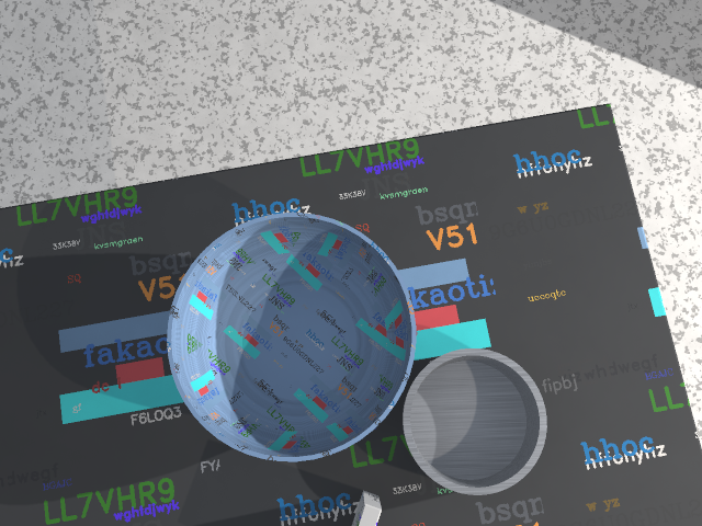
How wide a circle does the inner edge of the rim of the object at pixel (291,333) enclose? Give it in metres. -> 0.150 m
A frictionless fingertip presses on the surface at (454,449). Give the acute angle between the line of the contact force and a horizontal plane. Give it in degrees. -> 90°
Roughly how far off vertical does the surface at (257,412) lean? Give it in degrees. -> 44°
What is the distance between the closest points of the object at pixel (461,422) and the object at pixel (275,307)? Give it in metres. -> 0.013 m
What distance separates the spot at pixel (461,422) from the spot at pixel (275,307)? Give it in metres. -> 0.154 m
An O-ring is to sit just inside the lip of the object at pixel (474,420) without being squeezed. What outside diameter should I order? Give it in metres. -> 0.085 m
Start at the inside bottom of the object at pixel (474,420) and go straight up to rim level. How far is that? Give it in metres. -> 0.029 m
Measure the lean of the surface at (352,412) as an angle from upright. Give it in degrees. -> 38°
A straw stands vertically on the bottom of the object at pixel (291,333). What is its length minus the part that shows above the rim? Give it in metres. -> 0.064 m
